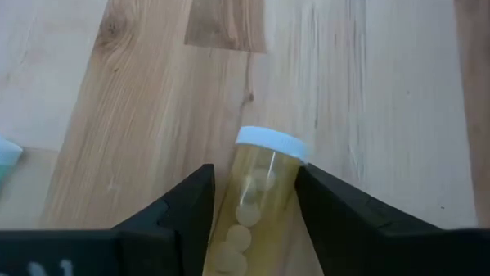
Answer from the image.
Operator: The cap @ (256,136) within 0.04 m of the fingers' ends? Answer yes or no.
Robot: yes
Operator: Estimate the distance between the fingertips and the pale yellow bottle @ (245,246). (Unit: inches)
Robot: 1.1 in
